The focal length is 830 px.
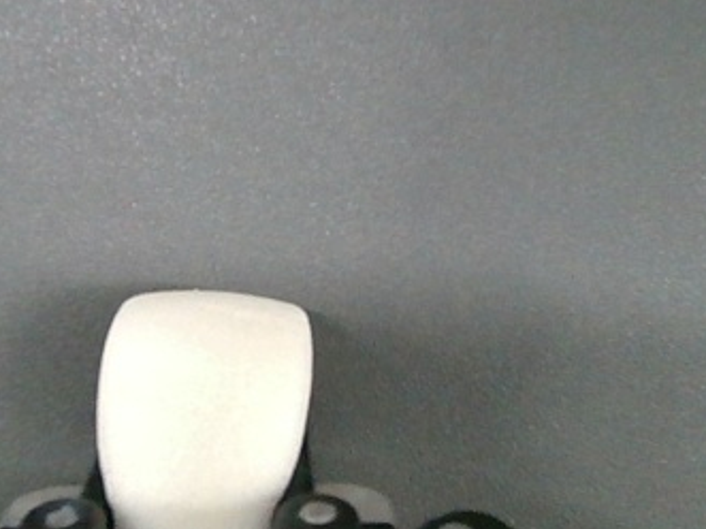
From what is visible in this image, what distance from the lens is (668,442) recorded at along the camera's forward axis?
177 mm

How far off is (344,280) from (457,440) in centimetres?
3.9

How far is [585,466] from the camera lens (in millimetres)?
175

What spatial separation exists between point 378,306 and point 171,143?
0.05 meters

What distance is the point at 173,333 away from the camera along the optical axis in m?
0.13

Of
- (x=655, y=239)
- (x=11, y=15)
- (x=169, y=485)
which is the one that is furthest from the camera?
(x=655, y=239)

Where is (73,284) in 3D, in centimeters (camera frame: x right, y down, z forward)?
(-5.5, 0.4, 15.9)

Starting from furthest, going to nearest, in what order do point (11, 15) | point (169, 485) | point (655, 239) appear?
point (655, 239)
point (11, 15)
point (169, 485)

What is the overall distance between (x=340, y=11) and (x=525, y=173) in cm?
4.9

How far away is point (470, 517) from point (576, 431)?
0.06m

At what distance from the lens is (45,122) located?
15.5cm

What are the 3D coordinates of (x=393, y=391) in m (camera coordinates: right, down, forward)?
(0.008, 0.025, 0.169)

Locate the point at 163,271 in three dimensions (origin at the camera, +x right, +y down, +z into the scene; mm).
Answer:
(-37, 1, 161)

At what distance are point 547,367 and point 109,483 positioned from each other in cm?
8.9

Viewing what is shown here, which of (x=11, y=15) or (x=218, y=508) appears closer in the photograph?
(x=218, y=508)

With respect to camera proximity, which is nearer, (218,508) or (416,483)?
(218,508)

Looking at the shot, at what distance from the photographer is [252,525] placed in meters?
0.12

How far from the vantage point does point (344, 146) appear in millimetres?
163

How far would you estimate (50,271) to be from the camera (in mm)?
158

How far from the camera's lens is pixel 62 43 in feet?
0.51

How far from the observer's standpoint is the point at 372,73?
0.16m

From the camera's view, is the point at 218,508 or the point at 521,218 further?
the point at 521,218

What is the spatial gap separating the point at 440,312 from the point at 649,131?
55 mm
